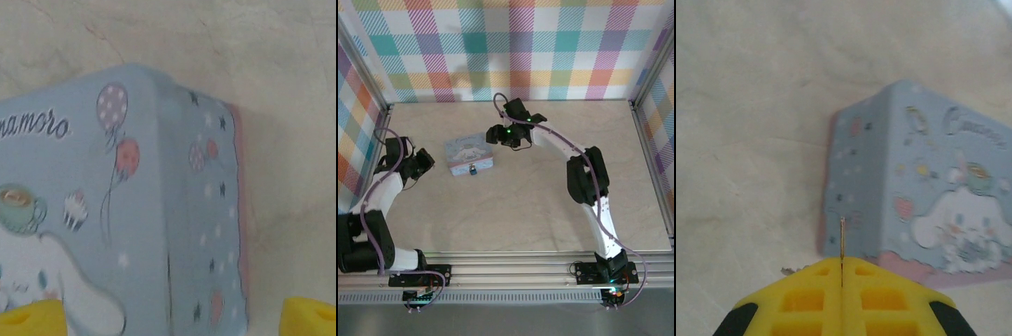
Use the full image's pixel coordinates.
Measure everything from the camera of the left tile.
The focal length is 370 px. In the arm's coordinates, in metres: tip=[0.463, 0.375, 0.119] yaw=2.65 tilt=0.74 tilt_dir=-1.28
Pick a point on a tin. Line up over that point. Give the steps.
Tin: at (87, 216)
Spot straight below the gripper: (282, 259)
Gap right in the picture ≈ -0.053 m
Gap up in the picture ≈ 0.024 m
Picture right, in the arm's axes = (cos(yaw), sin(yaw)) = (cos(2.65), sin(2.65)) = (-0.882, 0.472)
Picture up, in the arm's axes = (-sin(yaw), cos(yaw)) = (-0.472, -0.882)
Move = gap right × picture right + gap up × picture up = -0.053 × (-0.882, 0.472) + 0.024 × (-0.472, -0.882) = (0.035, -0.046) m
New position = tip + move = (0.463, 0.375) + (0.035, -0.046) = (0.498, 0.329) m
Length of the move = √(0.035² + (-0.046)²) = 0.058 m
Already lined up (within 0.02 m)? 0.058 ≥ 0.02, so no
